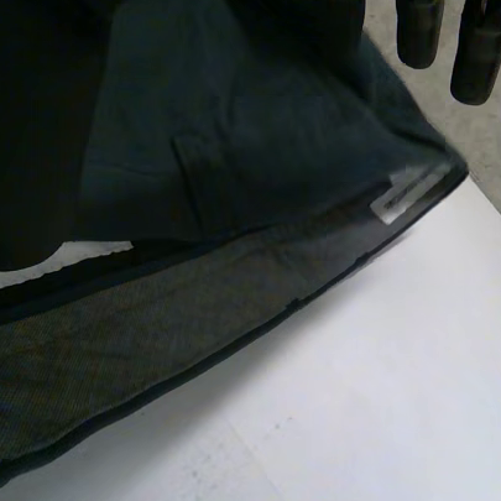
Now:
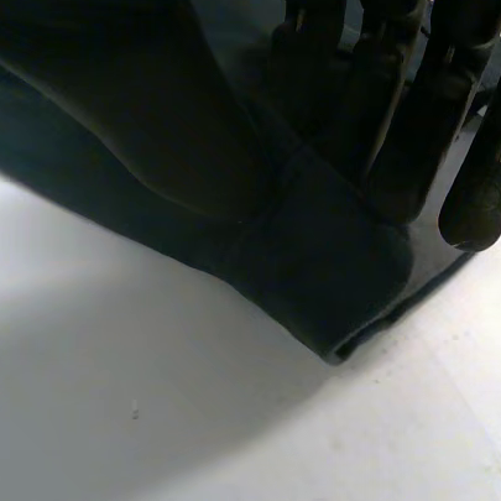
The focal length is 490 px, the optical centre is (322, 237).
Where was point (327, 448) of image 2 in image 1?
out of view
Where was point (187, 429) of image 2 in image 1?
out of view
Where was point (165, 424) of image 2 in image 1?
out of view
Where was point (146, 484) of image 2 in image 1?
out of view
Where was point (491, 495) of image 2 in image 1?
out of view
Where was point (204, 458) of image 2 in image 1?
out of view
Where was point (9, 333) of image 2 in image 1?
out of view
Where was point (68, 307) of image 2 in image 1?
out of view
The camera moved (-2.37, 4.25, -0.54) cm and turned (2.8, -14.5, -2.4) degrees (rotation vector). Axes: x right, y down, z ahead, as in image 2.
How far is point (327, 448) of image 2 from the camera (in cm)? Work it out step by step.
Match in image 1: out of view, so can't triangulate
Depth by eye ~ 12.4 cm
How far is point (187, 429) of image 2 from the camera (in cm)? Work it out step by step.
Match in image 1: out of view, so can't triangulate
Depth by eye ~ 10.8 cm
